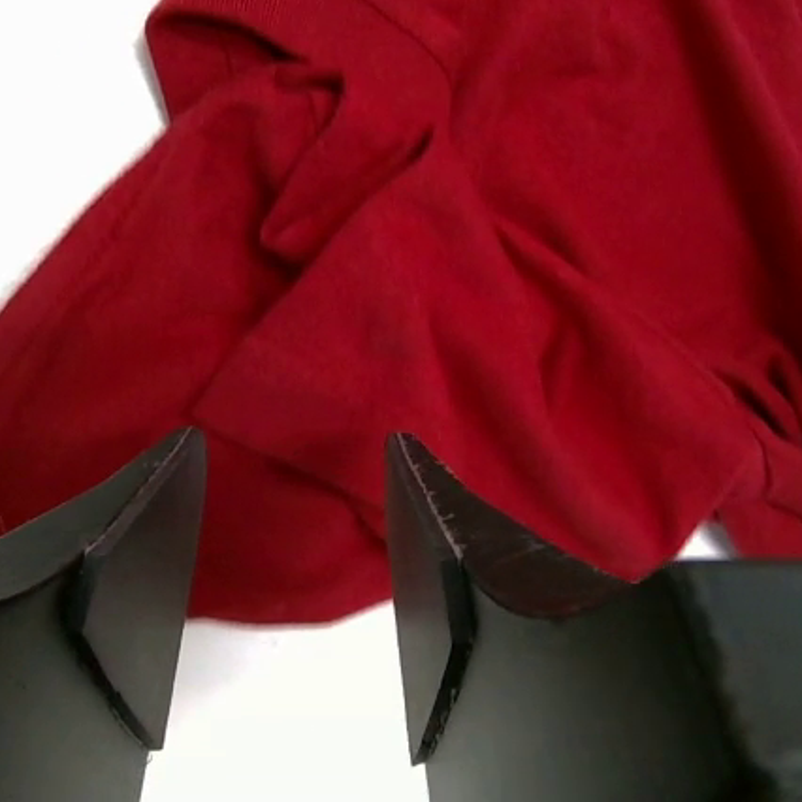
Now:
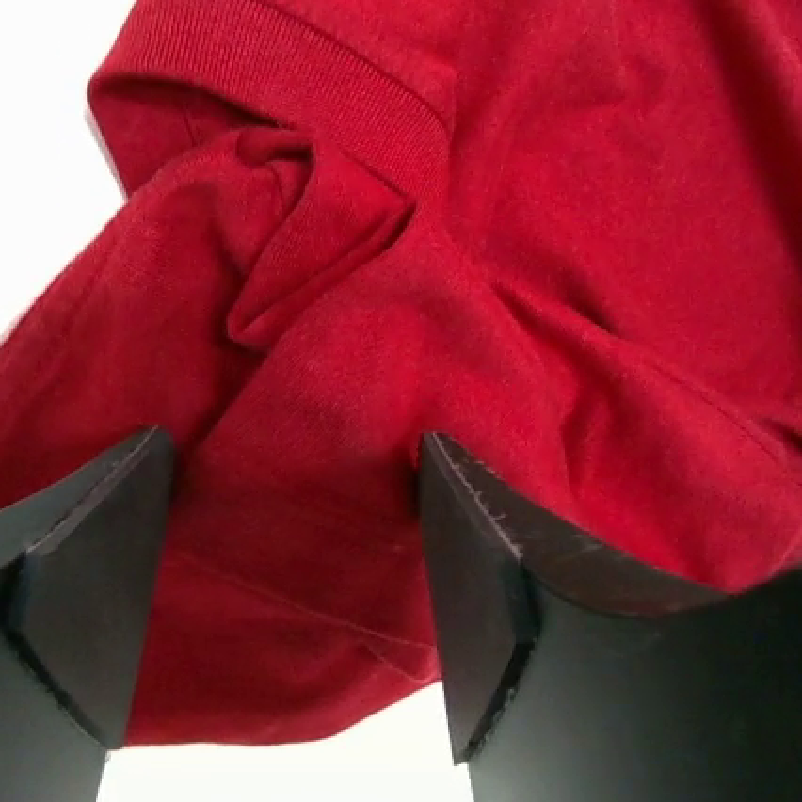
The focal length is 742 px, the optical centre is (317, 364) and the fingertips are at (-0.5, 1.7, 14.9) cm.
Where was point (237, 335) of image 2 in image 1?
[269, 241]
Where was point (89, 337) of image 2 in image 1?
[136, 238]
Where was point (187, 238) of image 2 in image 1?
[229, 153]
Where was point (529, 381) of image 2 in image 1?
[515, 308]
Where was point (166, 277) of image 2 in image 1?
[209, 186]
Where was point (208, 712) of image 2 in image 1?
[224, 593]
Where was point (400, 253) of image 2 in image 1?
[409, 182]
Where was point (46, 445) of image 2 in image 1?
[93, 337]
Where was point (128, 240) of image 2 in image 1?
[177, 150]
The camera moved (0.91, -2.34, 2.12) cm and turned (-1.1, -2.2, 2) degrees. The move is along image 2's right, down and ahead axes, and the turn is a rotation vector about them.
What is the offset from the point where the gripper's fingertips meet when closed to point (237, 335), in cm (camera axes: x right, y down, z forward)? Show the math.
In image 1: (269, 241)
Lens distortion: small
With the camera's turn undone = (269, 241) rotated by (1.1, 2.2, -2) degrees = (293, 228)
Shift in y = 228 - 335 = -107 px
Pixels from centre = 228 - 364 = -136 px
Depth = (focal length × move down - pixels from centre × move ahead) / shift = (742 × (-2.34) - (-136) × 2.12) / (-107) = (-1736.28 - (-288.32)) / (-107) = -1447.96 / (-107) = 13.5 cm
Right of the camera = (x - centre x) × depth / focal length = (237 - 317) × 13.5 / 742 = -1.5 cm
Down from the camera = (y - centre y) × depth / focal length = (335 - 364) × 13.5 / 742 = -0.5 cm
From the fingertips = (right, down, depth) - fingertips = (-1.5, -0.5, 13.5) - (-0.5, 1.7, 14.9) = (-1.0, -2.2, -1.4) cm
Between the fingers? no
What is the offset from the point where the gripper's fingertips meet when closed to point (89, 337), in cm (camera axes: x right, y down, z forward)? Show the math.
In image 1: (136, 238)
Lens distortion: small
With the camera's turn undone = (136, 238) rotated by (1.1, 2.2, -2) degrees = (161, 230)
Shift in y = 230 - 337 = -107 px
Pixels from centre = 230 - 364 = -134 px
Depth = (focal length × move down - pixels from centre × move ahead) / shift = (742 × (-2.34) - (-134) × 2.12) / (-107) = (-1736.28 - (-284.08)) / (-107) = -1452.2 / (-107) = 13.6 cm
Right of the camera = (x - centre x) × depth / focal length = (89 - 317) × 13.6 / 742 = -4.2 cm
Down from the camera = (y - centre y) × depth / focal length = (337 - 364) × 13.6 / 742 = -0.5 cm
From the fingertips = (right, down, depth) - fingertips = (-4.2, -0.5, 13.6) - (-0.5, 1.7, 14.9) = (-3.7, -2.2, -1.3) cm
Between the fingers? no
